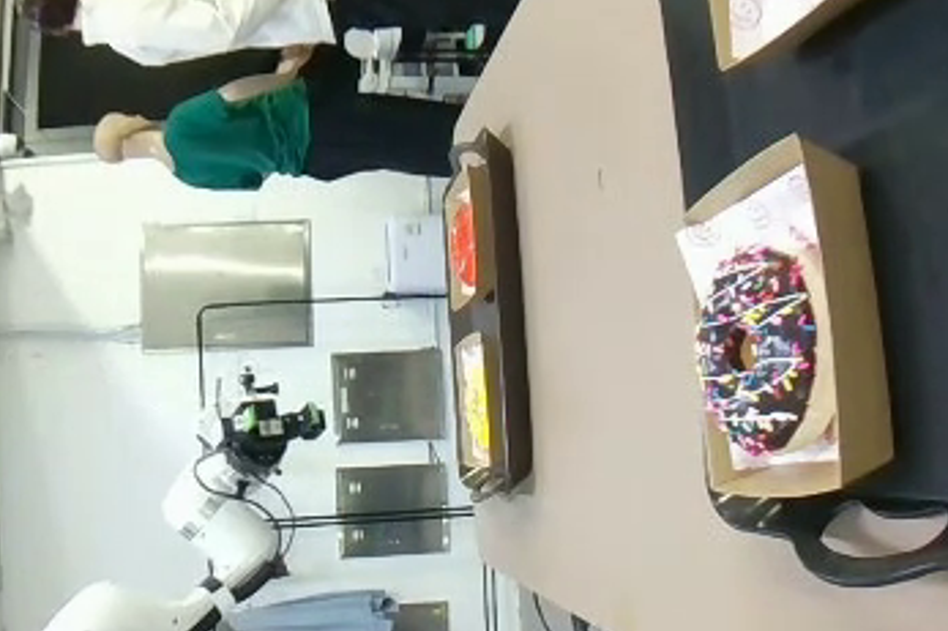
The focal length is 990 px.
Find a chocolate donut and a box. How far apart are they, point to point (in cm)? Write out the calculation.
Chocolate donut: at (758, 312), depth ≈ 40.3 cm
Box: at (758, 17), depth ≈ 38.4 cm
Gap across the image ≈ 13.0 cm
Depth gap = 40.3 − 38.4 = 1.9 cm
Total distance = √(gap across the image² + depth gap²) = √(13.0² + 1.9²) = 13.1 cm
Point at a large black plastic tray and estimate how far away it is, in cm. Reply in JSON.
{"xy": [935, 86], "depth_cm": 31.1}
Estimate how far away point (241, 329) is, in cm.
438.4
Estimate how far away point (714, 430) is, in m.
0.46
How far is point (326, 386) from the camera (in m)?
4.41
